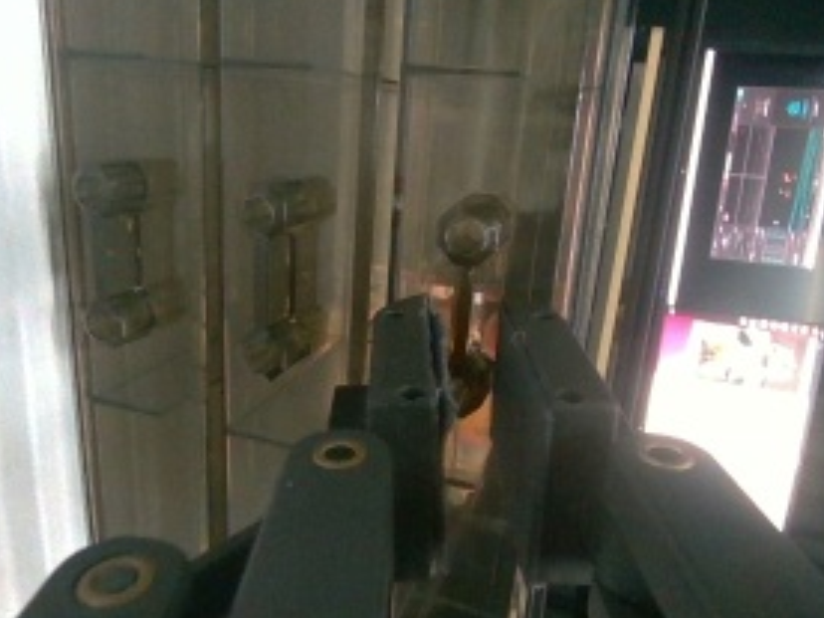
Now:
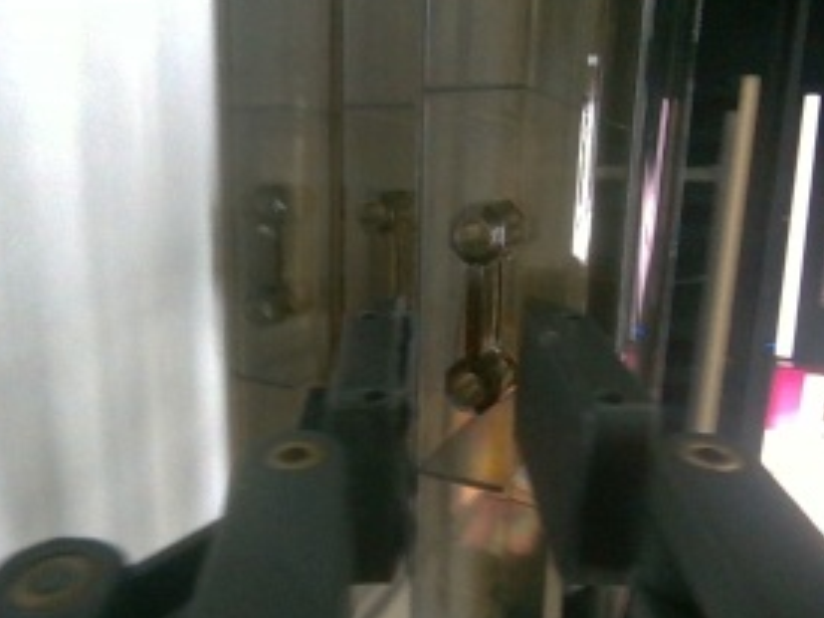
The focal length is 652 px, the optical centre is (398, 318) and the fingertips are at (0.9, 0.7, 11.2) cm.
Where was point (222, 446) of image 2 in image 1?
[79, 479]
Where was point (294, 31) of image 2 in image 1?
out of view
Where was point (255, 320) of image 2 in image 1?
[112, 332]
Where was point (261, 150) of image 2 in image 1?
[112, 112]
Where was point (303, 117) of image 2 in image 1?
[167, 72]
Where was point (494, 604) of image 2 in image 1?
out of view
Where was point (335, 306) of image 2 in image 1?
[213, 309]
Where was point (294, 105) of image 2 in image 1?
[154, 50]
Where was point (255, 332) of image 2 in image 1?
[110, 349]
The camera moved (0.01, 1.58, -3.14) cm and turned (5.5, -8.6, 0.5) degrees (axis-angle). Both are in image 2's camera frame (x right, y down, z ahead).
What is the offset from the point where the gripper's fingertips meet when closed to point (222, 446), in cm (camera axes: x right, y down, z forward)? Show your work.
Same point in image 1: (79, 479)
Lens distortion: small
With the camera's turn undone = (79, 479) rotated by (-5.5, 8.6, -0.5) degrees = (187, 538)
Parallax in y = 538 − 446 = 92 px
Pixels from centre = 538 − 318 = 220 px
Depth = (focal length × move down − pixels from centre × move ahead) ÷ parallax = (652 × 1.58 − 220 × (-3.14)) ÷ 92 = (1030.16 − (-690.8)) ÷ 92 = 1720.96 ÷ 92 = 18.7 cm
Right of the camera = (x − centre x) × depth ÷ focal length = (222 − 398) × 18.7 ÷ 652 = -5.0 cm
Down from the camera = (y − centre y) × depth ÷ focal length = (446 − 318) × 18.7 ÷ 652 = 3.7 cm
From the fingertips = (right, down, depth) − fingertips = (-5.0, 3.7, 18.7) − (0.9, 0.7, 11.2) = (-5.9, 3.0, 7.5) cm
Between the fingers? no
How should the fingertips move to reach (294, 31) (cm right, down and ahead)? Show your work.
Same point in image 1: out of view, so can't triangulate
Depth by eye ≈ 15.2 cm
Right of the camera = (x − centre x) × depth ÷ focal length = (294 − 398) × 15.2 ÷ 652 = -2.4 cm
Down from the camera = (y − centre y) × depth ÷ focal length = (31 − 318) × 15.2 ÷ 652 = -6.7 cm
From the fingertips = (right, down, depth) − fingertips = (-2.4, -6.7, 15.2) − (0.9, 0.7, 11.2) = (-3.3, -7.4, 4.0) cm
Between the fingers? no
